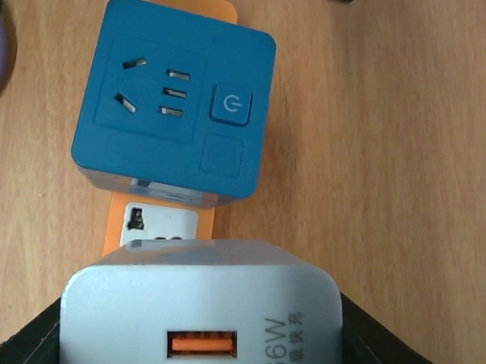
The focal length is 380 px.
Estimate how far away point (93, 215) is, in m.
0.20
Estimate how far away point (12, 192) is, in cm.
19.8
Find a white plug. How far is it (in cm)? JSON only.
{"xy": [169, 319], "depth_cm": 6.6}
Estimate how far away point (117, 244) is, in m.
0.17
